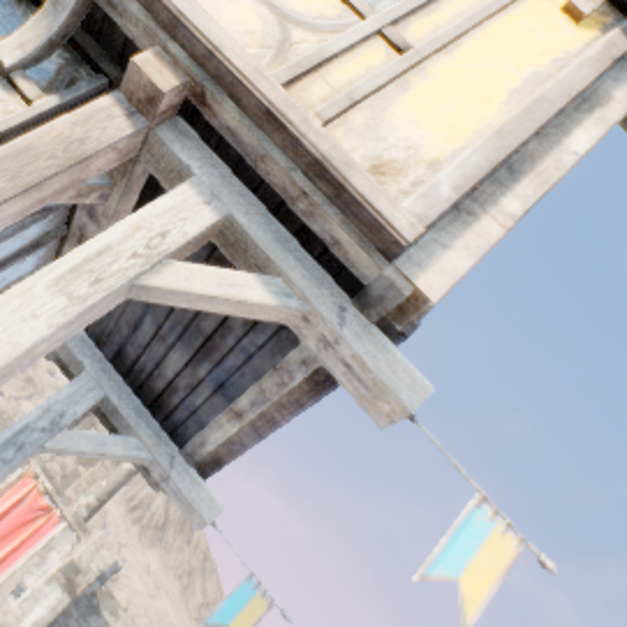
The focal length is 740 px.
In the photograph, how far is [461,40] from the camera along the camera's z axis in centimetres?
421

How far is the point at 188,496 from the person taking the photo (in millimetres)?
5711

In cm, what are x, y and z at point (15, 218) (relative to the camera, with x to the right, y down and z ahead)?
(-137, -43, 320)

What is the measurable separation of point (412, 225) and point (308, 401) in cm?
146

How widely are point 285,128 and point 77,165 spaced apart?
98 cm

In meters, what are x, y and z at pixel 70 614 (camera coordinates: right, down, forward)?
(-12.31, 14.83, 37.88)

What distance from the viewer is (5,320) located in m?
2.80

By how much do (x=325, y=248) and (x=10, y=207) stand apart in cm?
148

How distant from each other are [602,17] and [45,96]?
3551 mm

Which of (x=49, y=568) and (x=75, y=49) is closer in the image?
(x=75, y=49)

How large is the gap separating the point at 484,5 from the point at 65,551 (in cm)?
3617

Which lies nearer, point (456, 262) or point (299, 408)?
point (456, 262)

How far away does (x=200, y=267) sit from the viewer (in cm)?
337

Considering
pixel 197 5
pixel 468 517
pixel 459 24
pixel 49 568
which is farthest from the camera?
pixel 49 568

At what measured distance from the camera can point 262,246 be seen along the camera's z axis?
3.53m

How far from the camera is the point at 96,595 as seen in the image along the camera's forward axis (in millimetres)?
38819

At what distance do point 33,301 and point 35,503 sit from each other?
35.6m

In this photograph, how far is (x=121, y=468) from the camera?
43.1 meters

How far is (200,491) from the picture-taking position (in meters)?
5.77

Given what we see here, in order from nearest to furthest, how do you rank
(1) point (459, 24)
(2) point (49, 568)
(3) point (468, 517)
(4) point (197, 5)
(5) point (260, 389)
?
(4) point (197, 5) → (3) point (468, 517) → (1) point (459, 24) → (5) point (260, 389) → (2) point (49, 568)

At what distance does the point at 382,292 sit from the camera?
3456mm

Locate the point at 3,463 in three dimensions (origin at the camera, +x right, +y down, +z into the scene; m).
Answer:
(-2.21, 1.07, 5.14)

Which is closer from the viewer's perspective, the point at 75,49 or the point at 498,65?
the point at 75,49
